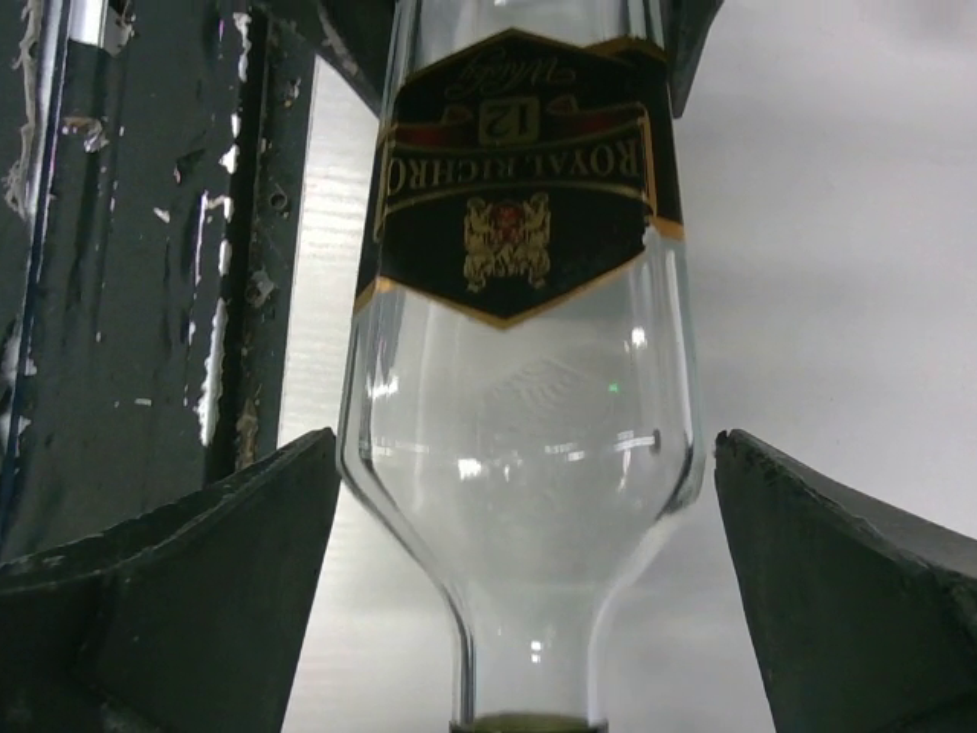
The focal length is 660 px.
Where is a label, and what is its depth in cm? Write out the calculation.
Location: (524, 187)
Endpoints: (376, 169), (678, 191)
Apparent size = √((678 − 376)² + (191 − 169)²) = 303 px
True size ≈ 5.9 cm
Depth = focal length × true size ÷ apparent size = 660 × 5.9 ÷ 303 = 12.9 cm
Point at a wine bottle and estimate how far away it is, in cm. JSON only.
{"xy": [524, 457], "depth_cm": 11.3}
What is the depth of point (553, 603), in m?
0.116
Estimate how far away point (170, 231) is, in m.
0.218
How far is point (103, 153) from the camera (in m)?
0.219
